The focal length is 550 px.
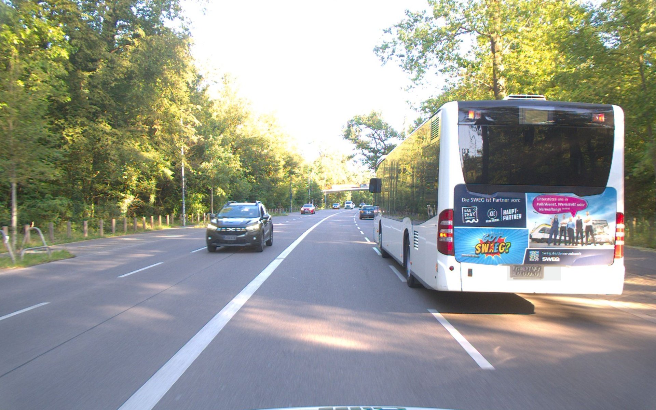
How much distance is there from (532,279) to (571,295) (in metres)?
0.48

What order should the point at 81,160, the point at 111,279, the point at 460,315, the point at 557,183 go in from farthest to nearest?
the point at 81,160 → the point at 111,279 → the point at 460,315 → the point at 557,183

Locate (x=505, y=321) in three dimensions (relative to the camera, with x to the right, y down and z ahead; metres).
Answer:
(2.39, 1.59, 7.64)

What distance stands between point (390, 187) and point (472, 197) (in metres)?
7.86

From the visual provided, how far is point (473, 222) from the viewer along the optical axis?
261 inches

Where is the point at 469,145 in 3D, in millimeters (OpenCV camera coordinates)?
(1625, -646, 6598)

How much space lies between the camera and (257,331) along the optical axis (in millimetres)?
6932

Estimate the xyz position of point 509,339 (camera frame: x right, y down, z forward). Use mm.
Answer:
(2102, 1568, 6570)

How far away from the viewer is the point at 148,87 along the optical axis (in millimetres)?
31766

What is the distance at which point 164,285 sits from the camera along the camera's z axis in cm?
1094

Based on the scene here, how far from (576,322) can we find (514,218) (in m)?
2.08

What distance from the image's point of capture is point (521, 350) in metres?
6.17

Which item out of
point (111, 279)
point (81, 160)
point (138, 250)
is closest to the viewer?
point (111, 279)

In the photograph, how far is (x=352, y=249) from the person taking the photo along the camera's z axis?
784 inches

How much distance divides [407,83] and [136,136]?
15.8 meters

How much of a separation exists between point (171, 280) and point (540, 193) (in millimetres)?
7715

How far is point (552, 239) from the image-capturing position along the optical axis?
21.7ft

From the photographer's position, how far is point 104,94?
31.6m

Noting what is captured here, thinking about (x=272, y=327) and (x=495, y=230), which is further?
(x=272, y=327)

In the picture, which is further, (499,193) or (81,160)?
(81,160)

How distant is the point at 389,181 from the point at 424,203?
5852mm

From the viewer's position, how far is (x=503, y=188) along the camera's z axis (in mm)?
6564

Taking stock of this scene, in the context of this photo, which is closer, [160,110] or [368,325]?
[368,325]
